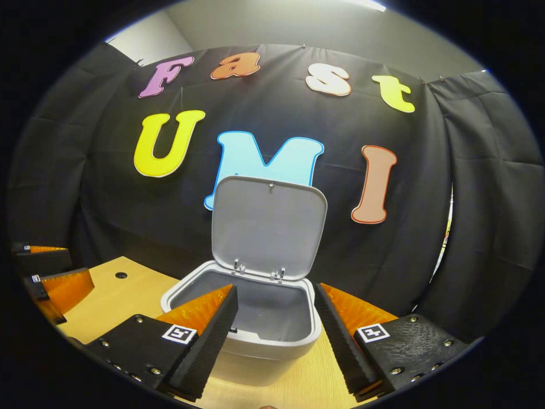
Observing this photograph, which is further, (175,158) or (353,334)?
(175,158)

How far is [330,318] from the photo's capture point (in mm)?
92

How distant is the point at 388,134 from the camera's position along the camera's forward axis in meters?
0.494

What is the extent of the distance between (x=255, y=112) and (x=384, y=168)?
47.1 centimetres

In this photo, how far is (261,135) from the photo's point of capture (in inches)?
20.34

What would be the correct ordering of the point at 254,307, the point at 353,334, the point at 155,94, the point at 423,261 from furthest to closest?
the point at 155,94
the point at 423,261
the point at 254,307
the point at 353,334

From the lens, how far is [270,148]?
512 millimetres

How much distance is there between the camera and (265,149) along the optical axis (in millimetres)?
513

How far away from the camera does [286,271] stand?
1.062 feet

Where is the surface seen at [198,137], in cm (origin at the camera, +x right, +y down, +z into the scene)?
(-24.7, -25.7, 53.1)

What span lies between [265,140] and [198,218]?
1.137 feet

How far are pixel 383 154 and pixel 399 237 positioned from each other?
13.30 inches

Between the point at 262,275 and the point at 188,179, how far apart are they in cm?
41.5

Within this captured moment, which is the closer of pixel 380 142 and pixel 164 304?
pixel 164 304

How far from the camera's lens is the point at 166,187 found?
546 mm

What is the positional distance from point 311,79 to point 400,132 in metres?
0.399

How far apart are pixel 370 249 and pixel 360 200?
196mm

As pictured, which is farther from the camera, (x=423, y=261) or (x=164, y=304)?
(x=423, y=261)

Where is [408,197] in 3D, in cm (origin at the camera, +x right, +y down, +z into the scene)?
(48.2, -3.1, 50.8)

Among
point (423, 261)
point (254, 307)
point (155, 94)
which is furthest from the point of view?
point (155, 94)

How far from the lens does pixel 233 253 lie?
1.064 ft

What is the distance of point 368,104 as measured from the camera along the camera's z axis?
0.497 m

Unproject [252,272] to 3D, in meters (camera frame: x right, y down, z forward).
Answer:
(-0.040, 0.151, 0.328)
